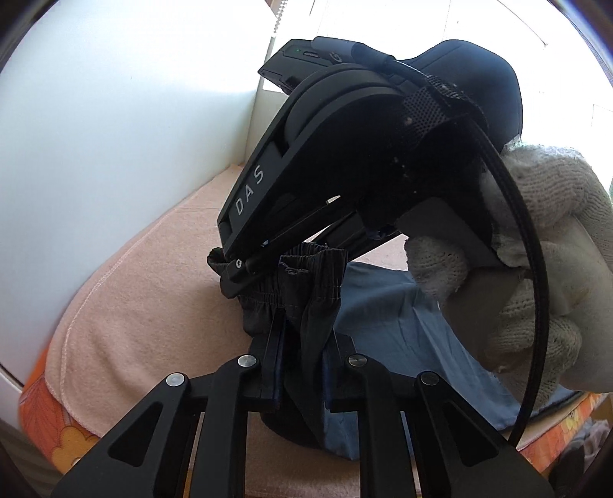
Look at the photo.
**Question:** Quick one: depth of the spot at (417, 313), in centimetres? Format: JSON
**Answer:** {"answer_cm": 20.5}

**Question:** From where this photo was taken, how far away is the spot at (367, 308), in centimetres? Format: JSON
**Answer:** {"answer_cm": 19.8}

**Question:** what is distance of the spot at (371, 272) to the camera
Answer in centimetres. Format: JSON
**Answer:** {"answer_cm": 25.1}

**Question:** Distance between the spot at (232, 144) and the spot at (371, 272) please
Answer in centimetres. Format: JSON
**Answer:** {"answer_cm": 39.9}

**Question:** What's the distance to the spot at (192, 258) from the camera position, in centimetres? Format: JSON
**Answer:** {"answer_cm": 21.8}

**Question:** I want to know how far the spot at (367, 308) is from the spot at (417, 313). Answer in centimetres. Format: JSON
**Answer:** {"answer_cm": 5.6}

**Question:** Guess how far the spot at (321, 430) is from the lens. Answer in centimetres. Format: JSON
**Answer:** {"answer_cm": 10.6}

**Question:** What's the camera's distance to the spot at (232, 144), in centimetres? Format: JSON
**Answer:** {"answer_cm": 45.6}

